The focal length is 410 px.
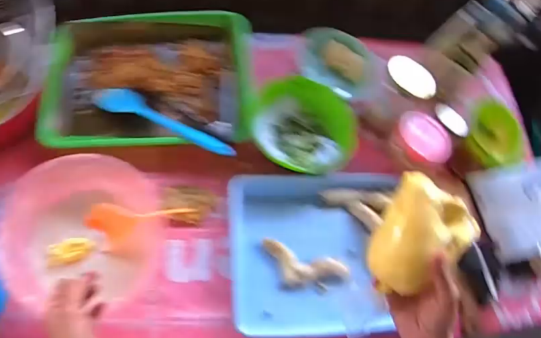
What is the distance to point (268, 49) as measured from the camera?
73.6 centimetres

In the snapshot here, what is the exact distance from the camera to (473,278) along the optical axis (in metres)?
0.603

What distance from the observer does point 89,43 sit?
2.283 ft

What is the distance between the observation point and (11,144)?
0.603 metres

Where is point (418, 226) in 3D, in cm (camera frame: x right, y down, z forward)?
(13.6, 5.0, 35.5)

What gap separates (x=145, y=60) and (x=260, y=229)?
36.9cm

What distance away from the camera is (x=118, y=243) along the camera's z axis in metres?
0.545

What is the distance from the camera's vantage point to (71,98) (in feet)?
2.169

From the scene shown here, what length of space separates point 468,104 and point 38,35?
804 mm

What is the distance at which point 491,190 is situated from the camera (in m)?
0.668

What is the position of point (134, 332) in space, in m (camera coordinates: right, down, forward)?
(-0.181, 0.230, 0.520)

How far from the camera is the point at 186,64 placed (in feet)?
2.373

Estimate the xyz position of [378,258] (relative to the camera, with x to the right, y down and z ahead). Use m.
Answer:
(0.106, 0.084, 0.383)

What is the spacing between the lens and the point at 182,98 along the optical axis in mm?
670
